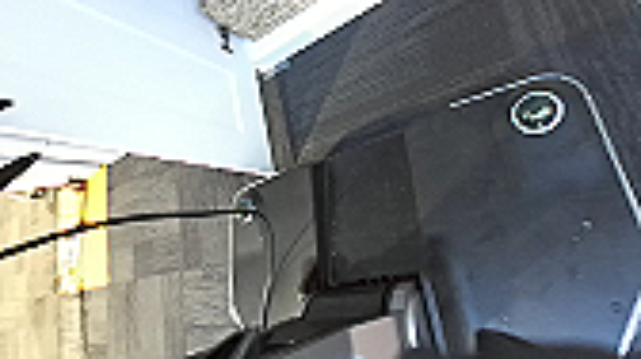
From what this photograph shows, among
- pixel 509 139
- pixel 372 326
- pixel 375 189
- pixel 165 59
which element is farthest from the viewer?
pixel 165 59

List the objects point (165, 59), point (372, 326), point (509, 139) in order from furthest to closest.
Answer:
point (165, 59)
point (509, 139)
point (372, 326)

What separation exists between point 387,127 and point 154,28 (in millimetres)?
620

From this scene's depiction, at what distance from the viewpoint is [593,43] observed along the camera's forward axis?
0.623 m

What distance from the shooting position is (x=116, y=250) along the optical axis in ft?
5.150

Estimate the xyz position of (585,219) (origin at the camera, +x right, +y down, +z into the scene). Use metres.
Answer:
(0.311, 0.042, 0.376)

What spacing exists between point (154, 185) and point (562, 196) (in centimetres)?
141.8

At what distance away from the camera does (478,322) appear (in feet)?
1.366

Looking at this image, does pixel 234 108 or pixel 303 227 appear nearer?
pixel 303 227

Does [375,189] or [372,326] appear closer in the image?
[372,326]

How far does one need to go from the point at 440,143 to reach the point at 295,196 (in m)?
0.284

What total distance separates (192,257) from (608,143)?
3.909ft

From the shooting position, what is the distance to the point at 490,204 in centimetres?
43.9

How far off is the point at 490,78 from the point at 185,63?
72.7 cm

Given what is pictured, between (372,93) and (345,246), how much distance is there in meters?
0.466

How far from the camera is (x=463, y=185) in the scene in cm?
46.6

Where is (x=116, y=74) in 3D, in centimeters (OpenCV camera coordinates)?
(-41.4, -22.9, 70.6)

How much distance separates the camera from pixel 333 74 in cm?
95.5

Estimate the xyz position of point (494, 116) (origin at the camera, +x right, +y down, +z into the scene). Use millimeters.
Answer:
(252, -91, 459)

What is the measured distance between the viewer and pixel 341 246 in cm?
59.2

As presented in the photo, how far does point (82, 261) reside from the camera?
5.825 feet

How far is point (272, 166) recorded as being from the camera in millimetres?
1017
